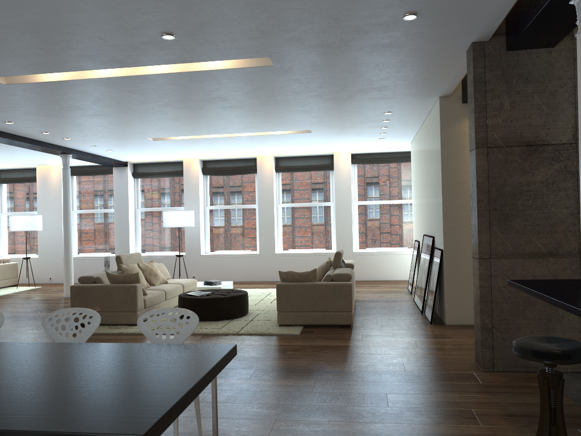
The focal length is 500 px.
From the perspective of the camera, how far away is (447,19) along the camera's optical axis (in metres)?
4.05

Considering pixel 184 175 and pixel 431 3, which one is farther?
pixel 184 175

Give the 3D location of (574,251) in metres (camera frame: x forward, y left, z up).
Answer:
(4.46, -2.51, -0.29)

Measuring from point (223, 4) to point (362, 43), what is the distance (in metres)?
1.44

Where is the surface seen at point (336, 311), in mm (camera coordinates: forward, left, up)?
(6572, -604, -1219)

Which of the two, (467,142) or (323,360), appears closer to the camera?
(323,360)

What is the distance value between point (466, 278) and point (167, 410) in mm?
5481

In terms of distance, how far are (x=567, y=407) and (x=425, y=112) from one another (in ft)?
16.0

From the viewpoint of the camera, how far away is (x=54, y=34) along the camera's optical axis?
4.16 m

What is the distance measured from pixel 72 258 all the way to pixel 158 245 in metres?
2.75

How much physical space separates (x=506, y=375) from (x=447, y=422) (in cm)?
129

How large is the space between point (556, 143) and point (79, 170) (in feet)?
38.1

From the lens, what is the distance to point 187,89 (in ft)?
19.5

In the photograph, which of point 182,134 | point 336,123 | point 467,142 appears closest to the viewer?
point 467,142

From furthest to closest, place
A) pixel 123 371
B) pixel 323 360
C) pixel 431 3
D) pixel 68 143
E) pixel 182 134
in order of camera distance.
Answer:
1. pixel 68 143
2. pixel 182 134
3. pixel 323 360
4. pixel 431 3
5. pixel 123 371

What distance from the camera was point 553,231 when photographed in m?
4.48

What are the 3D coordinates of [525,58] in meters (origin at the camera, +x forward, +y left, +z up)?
(4.52, -2.11, 1.43)

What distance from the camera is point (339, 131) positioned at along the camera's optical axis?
9.02m

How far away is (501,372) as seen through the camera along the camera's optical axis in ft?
14.9

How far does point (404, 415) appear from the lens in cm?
358

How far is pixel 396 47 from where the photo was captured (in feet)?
15.4

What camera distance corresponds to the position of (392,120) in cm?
812

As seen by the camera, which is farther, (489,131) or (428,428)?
(489,131)
